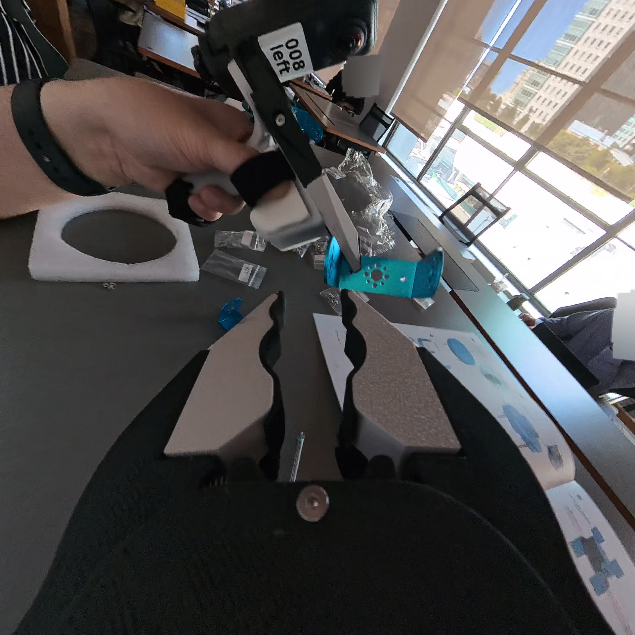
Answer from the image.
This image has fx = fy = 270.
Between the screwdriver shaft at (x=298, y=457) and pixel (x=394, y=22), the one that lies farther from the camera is pixel (x=394, y=22).
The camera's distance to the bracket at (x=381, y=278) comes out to 18.8 cm.
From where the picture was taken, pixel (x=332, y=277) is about 18.1 cm away.
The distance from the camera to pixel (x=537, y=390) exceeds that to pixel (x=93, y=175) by 20.4 cm.
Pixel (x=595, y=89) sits 254.1 cm from the camera.
